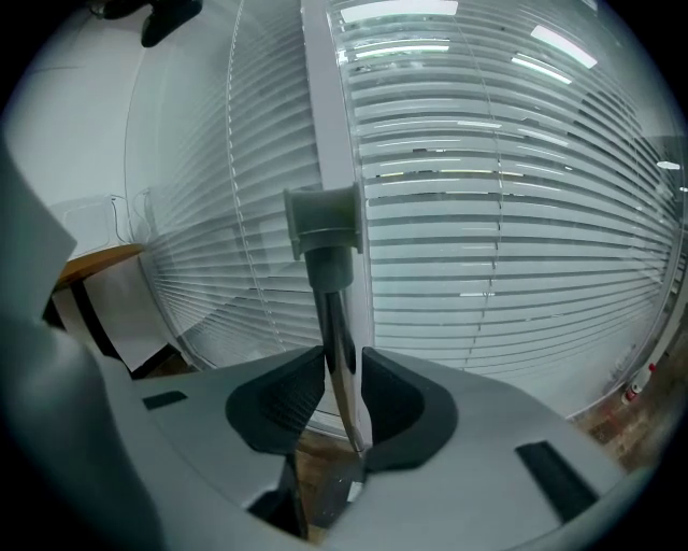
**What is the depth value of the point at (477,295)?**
Roughly 6.7 inches.

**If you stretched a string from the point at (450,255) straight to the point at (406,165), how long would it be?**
About 4.3 inches apart.

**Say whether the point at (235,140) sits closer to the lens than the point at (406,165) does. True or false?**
false

